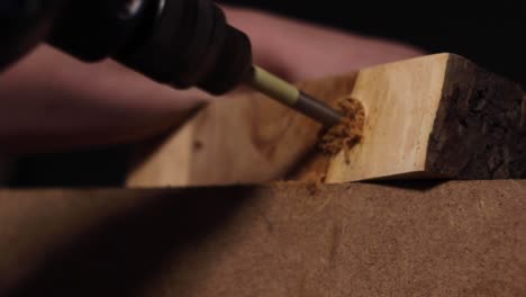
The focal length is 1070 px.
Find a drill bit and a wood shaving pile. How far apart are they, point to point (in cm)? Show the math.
Drill bit: pixel (292, 97), depth ≈ 50.1 cm
Wood shaving pile: pixel (344, 128), depth ≈ 50.3 cm
Offset across the image ≈ 2.8 cm
Depth offset = 50.3 − 50.1 = 0.2 cm
Straight-line distance = √(offset across the image² + depth offset²) = √(2.8² + 0.2²) = 2.8 cm
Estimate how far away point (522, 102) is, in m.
0.49
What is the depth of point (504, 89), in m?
0.48
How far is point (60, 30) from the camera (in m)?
0.42
